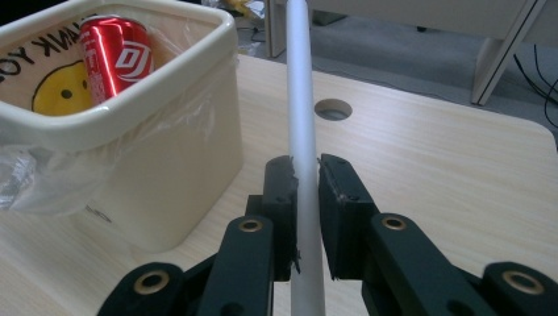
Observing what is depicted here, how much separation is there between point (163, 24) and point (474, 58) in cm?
210.8

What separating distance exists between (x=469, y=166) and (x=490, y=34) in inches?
53.50

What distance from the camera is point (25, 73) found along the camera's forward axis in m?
0.229

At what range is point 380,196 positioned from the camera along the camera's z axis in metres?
0.279

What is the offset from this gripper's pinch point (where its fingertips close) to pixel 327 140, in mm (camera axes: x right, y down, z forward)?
(49, -27, 227)

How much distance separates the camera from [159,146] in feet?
0.590

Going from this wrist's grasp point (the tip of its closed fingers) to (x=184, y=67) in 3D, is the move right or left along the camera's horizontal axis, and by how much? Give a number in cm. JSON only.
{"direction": "left", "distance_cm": 6.6}

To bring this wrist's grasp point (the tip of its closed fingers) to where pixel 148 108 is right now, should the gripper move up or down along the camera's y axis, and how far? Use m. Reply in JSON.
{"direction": "up", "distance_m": 0.034}

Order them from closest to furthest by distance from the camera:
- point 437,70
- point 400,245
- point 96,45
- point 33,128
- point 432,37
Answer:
point 400,245 → point 33,128 → point 96,45 → point 437,70 → point 432,37

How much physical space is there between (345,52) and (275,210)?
2.010 metres

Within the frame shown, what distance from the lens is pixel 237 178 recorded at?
0.301 meters

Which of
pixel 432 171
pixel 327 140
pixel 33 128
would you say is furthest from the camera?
pixel 327 140

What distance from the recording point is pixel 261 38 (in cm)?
205.7

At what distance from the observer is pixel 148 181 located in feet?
0.613

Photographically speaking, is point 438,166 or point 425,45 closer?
point 438,166

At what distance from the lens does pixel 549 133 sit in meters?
0.340

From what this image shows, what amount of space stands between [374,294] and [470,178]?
286 millimetres

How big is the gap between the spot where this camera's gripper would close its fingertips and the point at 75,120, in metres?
0.111

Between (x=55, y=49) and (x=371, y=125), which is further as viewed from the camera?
(x=371, y=125)

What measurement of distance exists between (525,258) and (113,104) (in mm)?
319

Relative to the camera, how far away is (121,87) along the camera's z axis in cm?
23.5

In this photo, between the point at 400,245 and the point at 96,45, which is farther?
the point at 96,45

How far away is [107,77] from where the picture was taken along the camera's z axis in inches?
9.17

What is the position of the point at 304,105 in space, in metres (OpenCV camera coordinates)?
(0.011, -0.022, 0.120)

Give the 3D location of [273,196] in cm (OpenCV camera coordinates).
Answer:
(-0.1, 1.1, 7.8)

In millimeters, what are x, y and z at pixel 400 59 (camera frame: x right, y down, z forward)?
(779, -624, 1817)

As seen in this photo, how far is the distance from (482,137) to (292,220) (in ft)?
1.159
